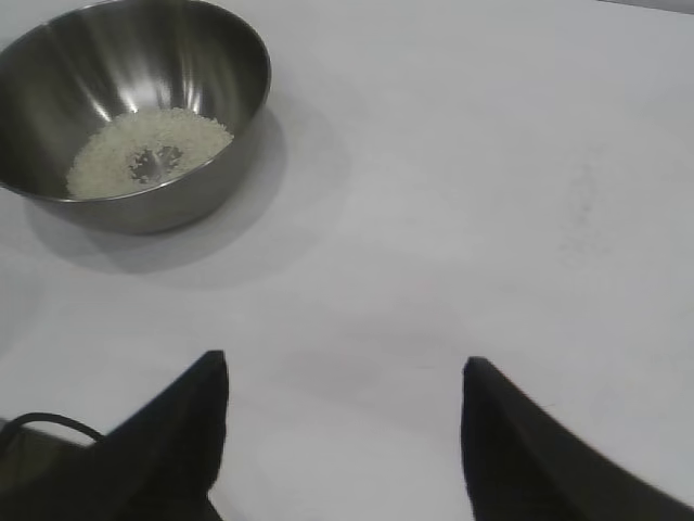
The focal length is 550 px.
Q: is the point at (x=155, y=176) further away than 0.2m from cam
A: Yep.
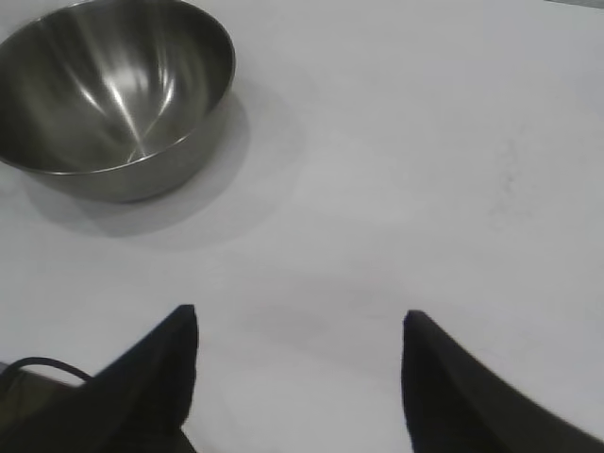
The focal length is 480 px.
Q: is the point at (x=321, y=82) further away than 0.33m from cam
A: Yep.
